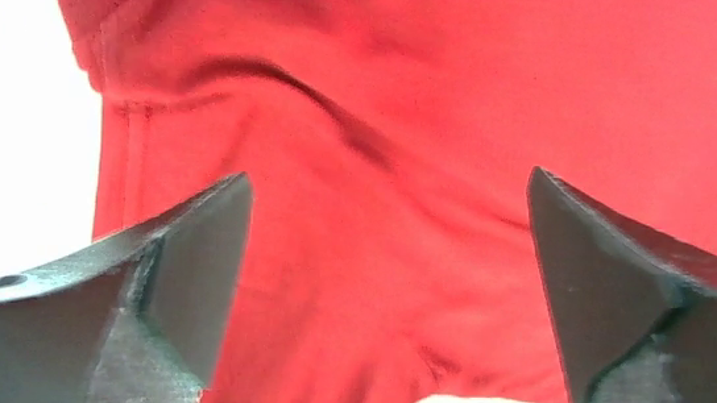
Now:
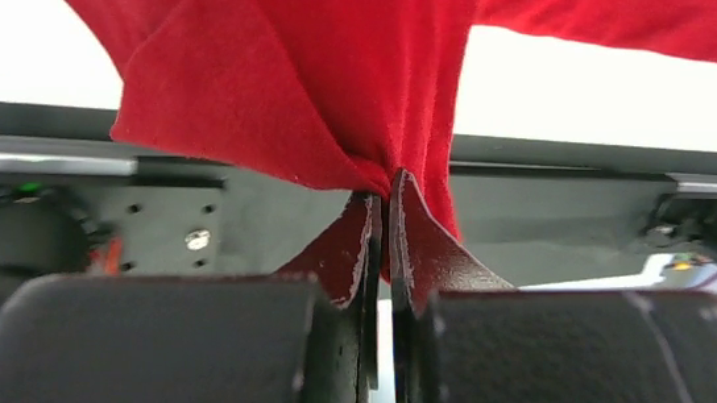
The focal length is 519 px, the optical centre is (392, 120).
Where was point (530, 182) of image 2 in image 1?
out of view
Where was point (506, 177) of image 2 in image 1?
out of view
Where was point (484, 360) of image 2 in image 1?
on the gripper
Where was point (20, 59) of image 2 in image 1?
out of view
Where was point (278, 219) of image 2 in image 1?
out of view
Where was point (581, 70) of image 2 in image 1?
out of view
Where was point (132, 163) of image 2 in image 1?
out of view
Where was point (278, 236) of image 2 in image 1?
out of view
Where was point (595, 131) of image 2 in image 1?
out of view
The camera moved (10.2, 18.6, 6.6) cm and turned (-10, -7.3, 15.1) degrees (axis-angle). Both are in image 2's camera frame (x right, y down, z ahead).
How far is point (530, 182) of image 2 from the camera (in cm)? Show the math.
Same point in image 1: out of view, so can't triangulate
Depth: about 42.0 cm
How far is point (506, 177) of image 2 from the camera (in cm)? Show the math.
Same point in image 1: out of view, so can't triangulate
Depth: about 40.6 cm
